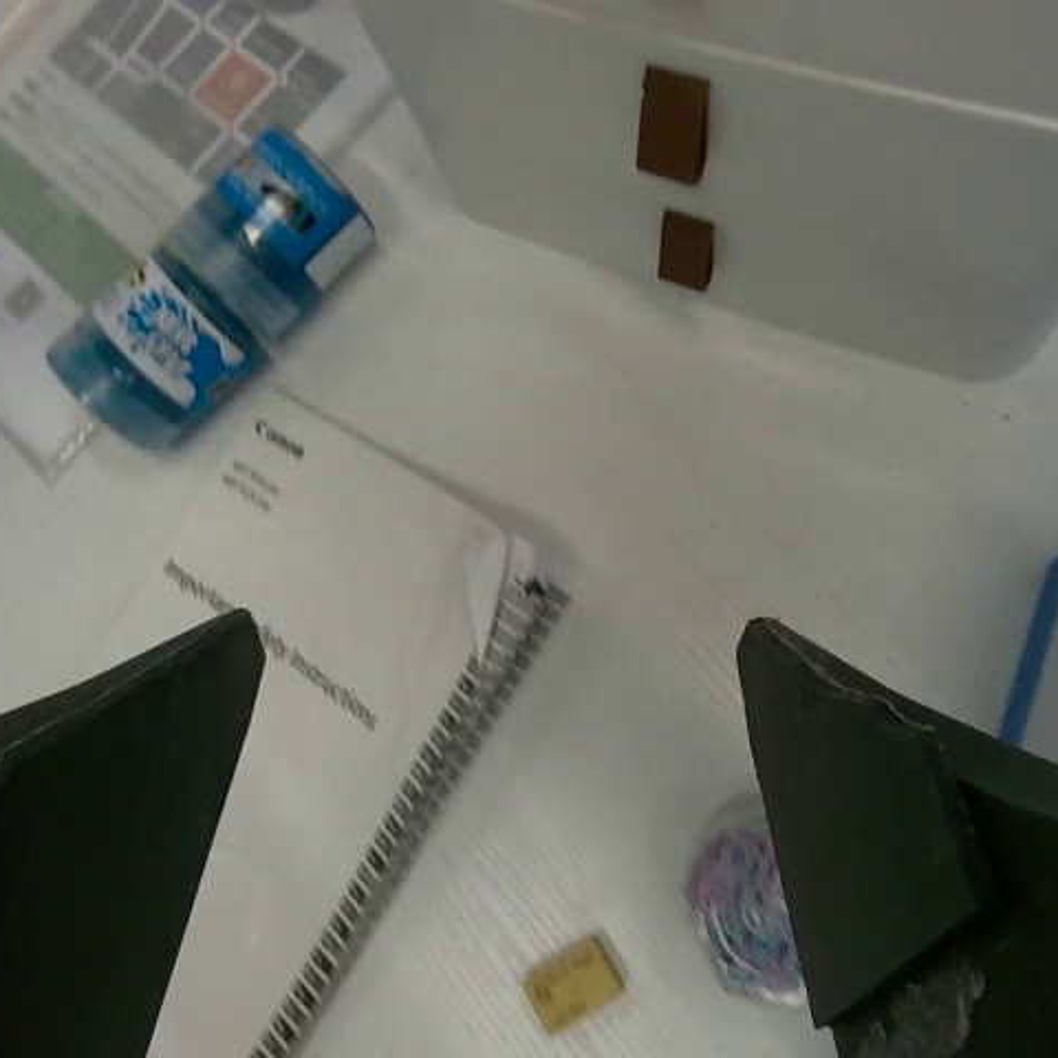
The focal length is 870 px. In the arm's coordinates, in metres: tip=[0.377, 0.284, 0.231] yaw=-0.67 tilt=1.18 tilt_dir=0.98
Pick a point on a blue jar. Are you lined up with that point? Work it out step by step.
Blue jar: pixel (153, 358)
Going straight down, the gripper lands at: (624, 726)
Offset right in the picture ≈ -0.190 m
Offset up in the picture ≈ 0.150 m
Picture right, in the arm's axes = (cos(yaw), sin(yaw)) = (cos(-0.67), sin(-0.67)) = (0.784, -0.621)
Picture up, in the arm's axes = (-sin(yaw), cos(yaw)) = (0.621, 0.784)
Move = offset right × picture right + offset up × picture up = -0.190 × (0.784, -0.621) + 0.150 × (0.621, 0.784) = (-0.056, 0.236) m
New position = tip + move = (0.377, 0.284) + (-0.056, 0.236) = (0.321, 0.520) m
Length of the move = √((-0.056)² + 0.236²) = 0.243 m
Lined up (within 0.02 m)? 0.243 ≥ 0.02, so no
